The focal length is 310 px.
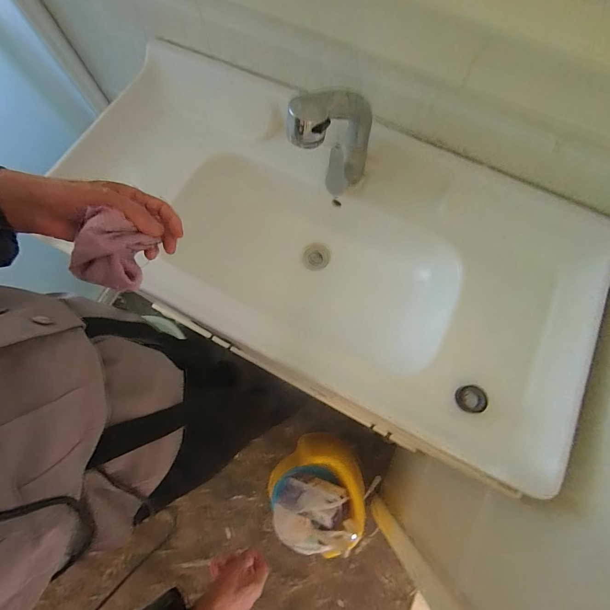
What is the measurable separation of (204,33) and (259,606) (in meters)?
1.596

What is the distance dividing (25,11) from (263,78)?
0.532 meters

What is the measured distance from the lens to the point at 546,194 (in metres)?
0.547

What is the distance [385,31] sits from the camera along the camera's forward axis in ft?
1.413

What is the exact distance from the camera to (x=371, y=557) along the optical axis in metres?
1.071

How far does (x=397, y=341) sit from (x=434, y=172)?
33.0cm

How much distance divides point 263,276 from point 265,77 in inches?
16.08

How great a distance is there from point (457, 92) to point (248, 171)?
396mm

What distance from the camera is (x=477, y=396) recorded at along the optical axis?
495 mm

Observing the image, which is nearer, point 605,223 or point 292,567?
point 605,223

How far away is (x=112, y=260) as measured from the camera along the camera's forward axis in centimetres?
33.7

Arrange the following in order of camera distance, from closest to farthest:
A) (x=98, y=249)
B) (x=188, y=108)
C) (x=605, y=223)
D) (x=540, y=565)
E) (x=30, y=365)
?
1. (x=30, y=365)
2. (x=98, y=249)
3. (x=540, y=565)
4. (x=605, y=223)
5. (x=188, y=108)

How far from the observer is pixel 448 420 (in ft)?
1.584

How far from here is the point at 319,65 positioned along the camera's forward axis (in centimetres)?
53.9

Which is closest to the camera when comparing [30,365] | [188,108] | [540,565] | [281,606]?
[30,365]

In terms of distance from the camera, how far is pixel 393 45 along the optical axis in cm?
44.4

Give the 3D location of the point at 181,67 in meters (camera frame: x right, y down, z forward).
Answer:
(-0.259, -0.496, 0.644)

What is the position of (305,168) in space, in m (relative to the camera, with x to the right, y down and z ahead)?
(0.001, -0.271, 0.613)

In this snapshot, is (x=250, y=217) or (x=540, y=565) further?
(x=250, y=217)

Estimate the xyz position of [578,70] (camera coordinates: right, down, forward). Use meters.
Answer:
(0.346, -0.298, 0.391)

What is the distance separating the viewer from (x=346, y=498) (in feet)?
2.909

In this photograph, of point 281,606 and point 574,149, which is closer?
point 574,149

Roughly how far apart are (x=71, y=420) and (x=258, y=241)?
551 mm
